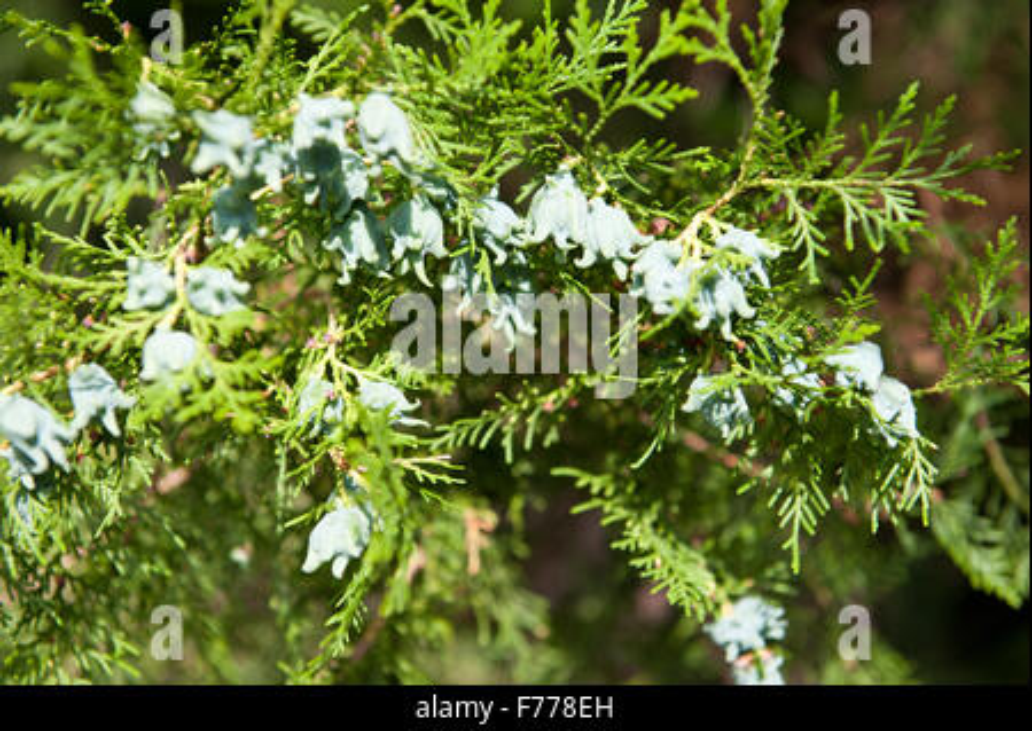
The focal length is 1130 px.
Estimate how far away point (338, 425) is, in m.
0.23
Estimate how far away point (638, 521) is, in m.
0.29
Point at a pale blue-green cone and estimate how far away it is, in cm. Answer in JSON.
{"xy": [416, 237], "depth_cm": 22.6}
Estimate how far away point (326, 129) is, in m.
0.21
